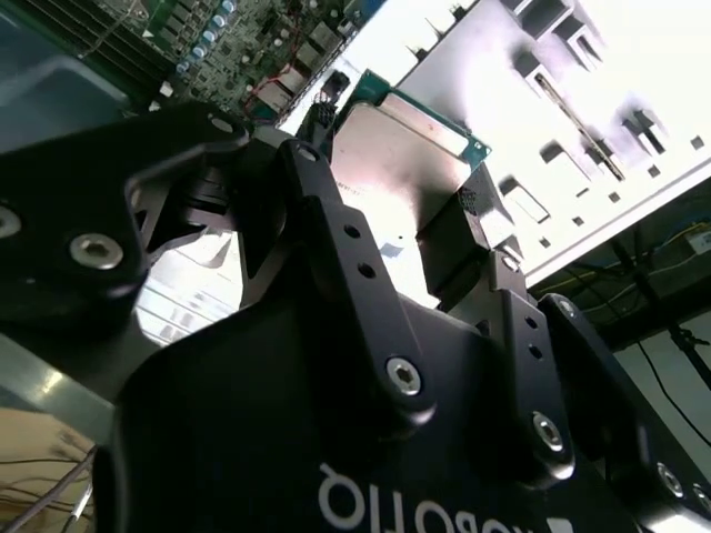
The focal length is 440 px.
I'd like to know the distance between point (x=581, y=399) and point (x=508, y=100). Answer in centimeters. ~31.8cm
For point (x=547, y=41) and point (x=168, y=243), whose distance to the camera is larger? point (x=547, y=41)
How far from the camera would you say point (x=581, y=399) is, in centimeters? ~11.0cm
